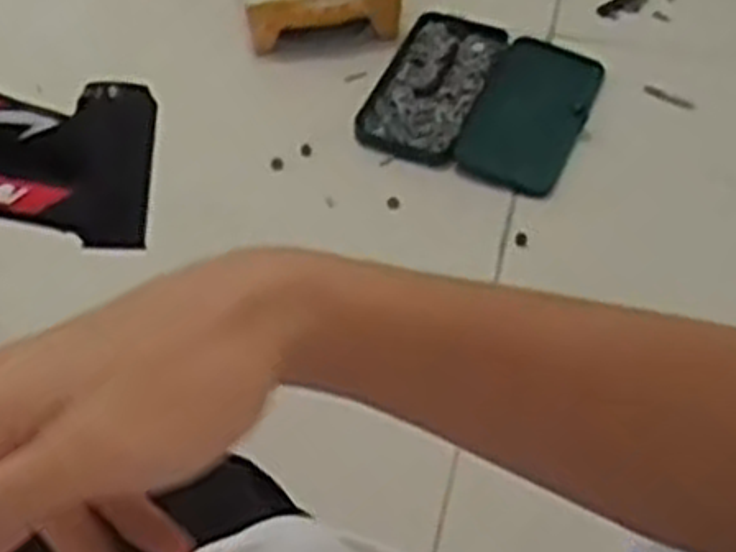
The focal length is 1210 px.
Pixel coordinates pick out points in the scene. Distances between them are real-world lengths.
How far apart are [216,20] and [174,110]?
0.137 meters

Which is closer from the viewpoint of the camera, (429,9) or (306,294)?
(306,294)

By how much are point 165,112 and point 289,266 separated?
1130 millimetres

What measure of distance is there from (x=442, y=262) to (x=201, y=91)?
34.8 cm

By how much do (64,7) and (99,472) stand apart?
4.275 feet

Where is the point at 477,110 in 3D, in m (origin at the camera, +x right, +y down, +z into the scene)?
(0.127, -0.196, 1.464)

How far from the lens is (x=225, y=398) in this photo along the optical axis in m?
0.326

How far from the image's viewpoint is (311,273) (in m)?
0.350

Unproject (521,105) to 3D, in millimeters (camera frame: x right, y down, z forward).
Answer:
(178, -202, 1469)

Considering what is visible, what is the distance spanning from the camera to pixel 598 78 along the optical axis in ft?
4.898

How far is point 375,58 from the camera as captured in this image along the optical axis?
1.508m

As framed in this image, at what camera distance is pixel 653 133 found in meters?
1.525

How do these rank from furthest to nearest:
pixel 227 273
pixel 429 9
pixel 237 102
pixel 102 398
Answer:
pixel 429 9 → pixel 237 102 → pixel 227 273 → pixel 102 398

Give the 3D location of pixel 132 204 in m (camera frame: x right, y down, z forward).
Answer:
(-0.171, -0.052, 0.865)

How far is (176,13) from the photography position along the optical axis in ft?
4.832

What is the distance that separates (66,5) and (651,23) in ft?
2.419

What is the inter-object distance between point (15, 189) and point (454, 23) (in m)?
0.814

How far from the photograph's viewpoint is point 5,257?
1.282m

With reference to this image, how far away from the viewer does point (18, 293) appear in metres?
1.297

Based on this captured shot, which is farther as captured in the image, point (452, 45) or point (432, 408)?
point (452, 45)

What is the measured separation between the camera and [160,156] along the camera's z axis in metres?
1.425

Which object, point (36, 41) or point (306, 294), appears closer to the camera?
point (306, 294)

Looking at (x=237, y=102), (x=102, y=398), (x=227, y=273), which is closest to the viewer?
(x=102, y=398)
